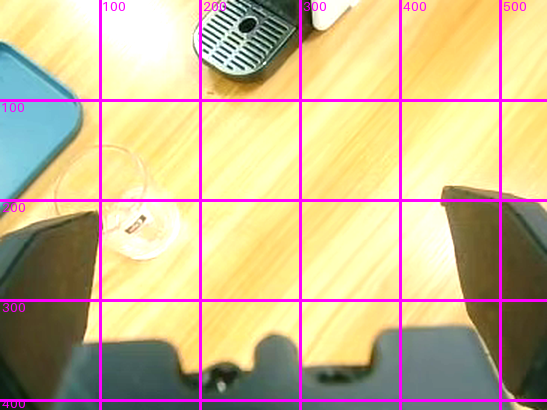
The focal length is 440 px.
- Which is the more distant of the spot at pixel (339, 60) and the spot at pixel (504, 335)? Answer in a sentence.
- I think the spot at pixel (339, 60).
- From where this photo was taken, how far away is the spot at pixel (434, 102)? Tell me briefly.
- Maybe 41 cm.
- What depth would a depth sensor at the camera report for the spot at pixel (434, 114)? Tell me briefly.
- 40 cm or so.
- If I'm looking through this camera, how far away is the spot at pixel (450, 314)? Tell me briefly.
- Somewhere near 34 cm.
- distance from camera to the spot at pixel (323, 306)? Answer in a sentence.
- It's roughly 36 cm from the lens.
